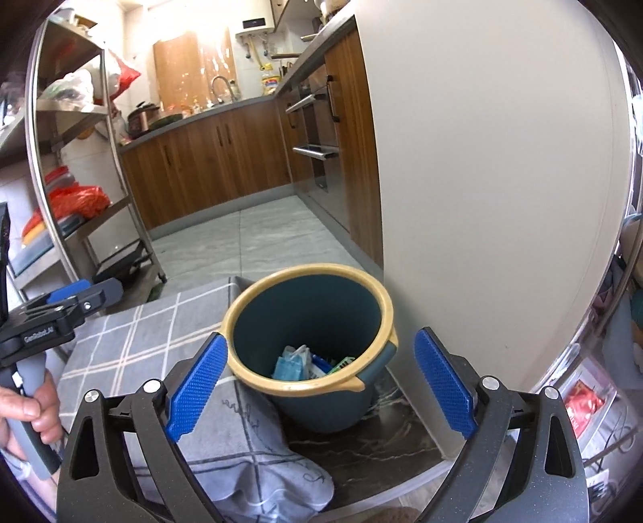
| camera-to-spot at pixel (367, 231) distance | 0.710 meters. |
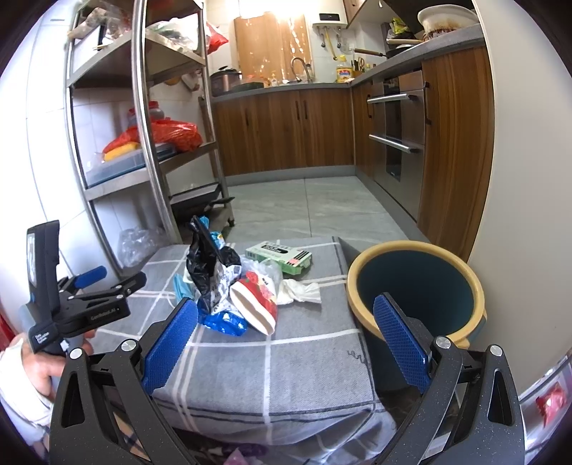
| camera-to-spot at pixel (350, 170) distance | 1.725 meters. |
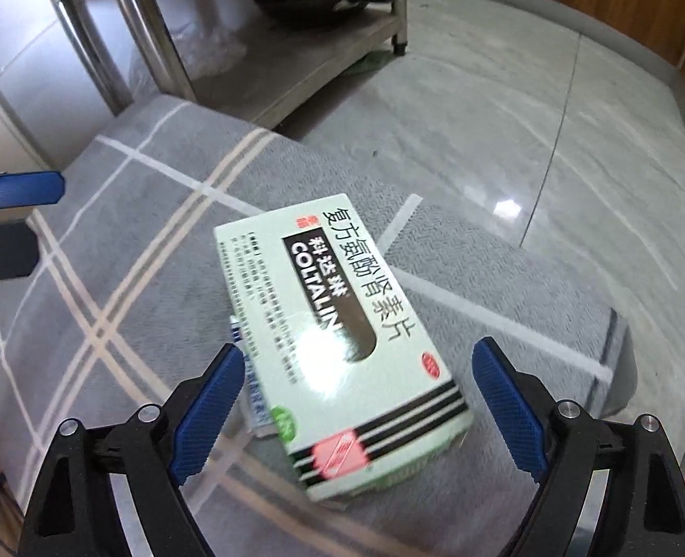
| camera-to-spot at pixel (356, 24) distance | 0.523 meters. |
